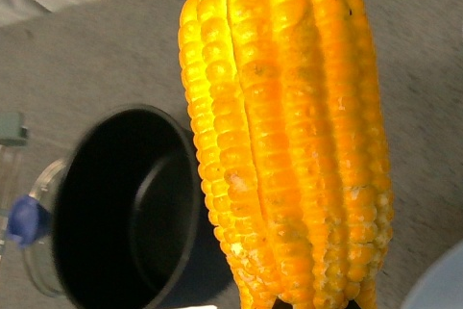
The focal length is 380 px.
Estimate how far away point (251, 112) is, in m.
0.09
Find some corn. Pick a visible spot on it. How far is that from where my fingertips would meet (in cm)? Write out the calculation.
Where the fingertips would meet: at (300, 295), depth ≈ 10.0 cm
Corn: at (280, 61), depth ≈ 8.2 cm
Ahead = object depth − fingertip depth = 8.2 − 10.0 = -1.8 cm
Right of the fingertips ≈ -0.6 cm
Down from the fingertips ≈ -5.4 cm
Distance = √(ahead² + right² + down²) = √((-1.8)² + (-0.6)² + (-5.4)²) = 5.7 cm
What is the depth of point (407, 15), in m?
0.29
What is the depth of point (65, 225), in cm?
33.8
